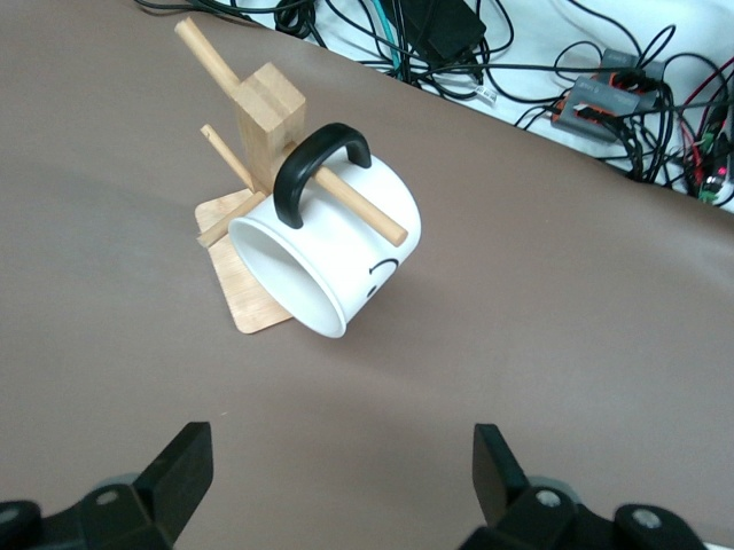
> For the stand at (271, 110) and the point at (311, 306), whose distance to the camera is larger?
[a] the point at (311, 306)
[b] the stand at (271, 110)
a
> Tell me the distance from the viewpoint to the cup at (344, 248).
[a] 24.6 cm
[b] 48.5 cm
a
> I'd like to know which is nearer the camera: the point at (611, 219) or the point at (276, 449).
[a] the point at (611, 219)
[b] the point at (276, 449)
b
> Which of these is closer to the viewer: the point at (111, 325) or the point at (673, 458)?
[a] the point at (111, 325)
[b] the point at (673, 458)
a
